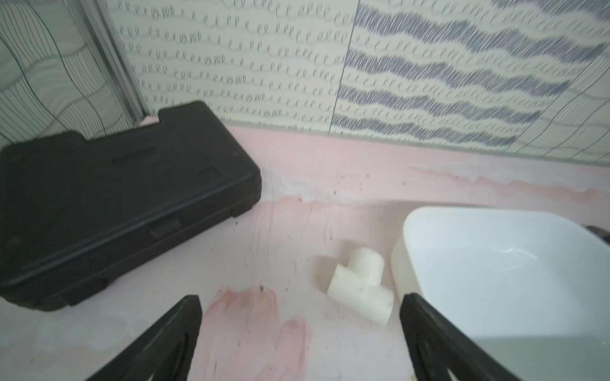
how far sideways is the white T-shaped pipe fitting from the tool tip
Right: 5.9 cm
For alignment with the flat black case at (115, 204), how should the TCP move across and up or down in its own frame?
Left: 19.6 cm, down: 2.9 cm
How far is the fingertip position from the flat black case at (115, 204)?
Roughly 23.6 cm
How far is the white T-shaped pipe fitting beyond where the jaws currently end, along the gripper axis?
Roughly 8.8 cm
